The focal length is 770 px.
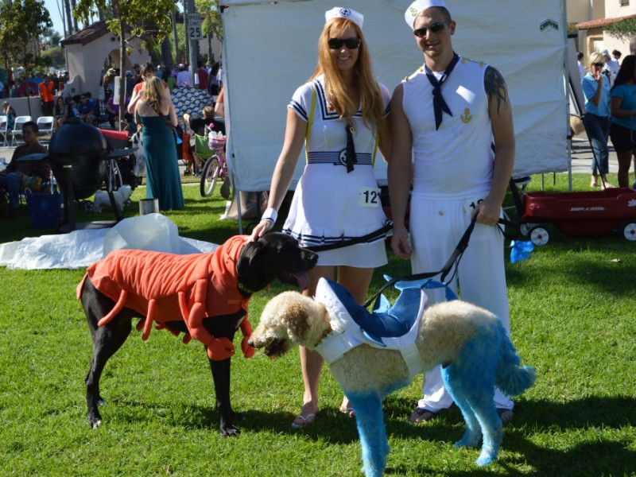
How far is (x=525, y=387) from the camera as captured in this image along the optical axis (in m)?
3.52

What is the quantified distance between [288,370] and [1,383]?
189 cm

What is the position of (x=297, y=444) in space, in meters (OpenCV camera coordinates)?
(-0.11, 1.08, 4.04)

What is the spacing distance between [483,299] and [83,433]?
2.31 metres

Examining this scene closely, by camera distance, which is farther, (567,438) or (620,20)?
(620,20)

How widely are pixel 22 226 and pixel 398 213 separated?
8270 millimetres

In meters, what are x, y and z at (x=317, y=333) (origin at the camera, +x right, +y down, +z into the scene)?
(0.00, 0.41, 3.30)

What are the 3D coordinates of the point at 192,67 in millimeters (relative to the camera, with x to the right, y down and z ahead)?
(-4070, -5544, 24906)

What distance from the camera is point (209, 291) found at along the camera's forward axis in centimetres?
394

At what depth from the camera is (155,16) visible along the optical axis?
53.7 feet

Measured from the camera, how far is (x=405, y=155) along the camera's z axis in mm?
3906

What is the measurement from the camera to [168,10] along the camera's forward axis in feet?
55.0

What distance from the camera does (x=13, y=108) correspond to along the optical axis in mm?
29875

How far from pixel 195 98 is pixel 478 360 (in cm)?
1697

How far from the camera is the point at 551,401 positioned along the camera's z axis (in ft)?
14.4

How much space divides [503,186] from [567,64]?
5701mm

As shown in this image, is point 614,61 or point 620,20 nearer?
point 614,61

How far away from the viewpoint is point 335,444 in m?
4.01

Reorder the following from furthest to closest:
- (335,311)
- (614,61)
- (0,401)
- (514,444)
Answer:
(614,61)
(0,401)
(514,444)
(335,311)

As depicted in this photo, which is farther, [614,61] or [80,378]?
[614,61]

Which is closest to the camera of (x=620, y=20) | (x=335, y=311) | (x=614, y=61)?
(x=335, y=311)

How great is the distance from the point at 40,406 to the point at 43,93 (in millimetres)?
27960

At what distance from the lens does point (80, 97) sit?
96.6 ft
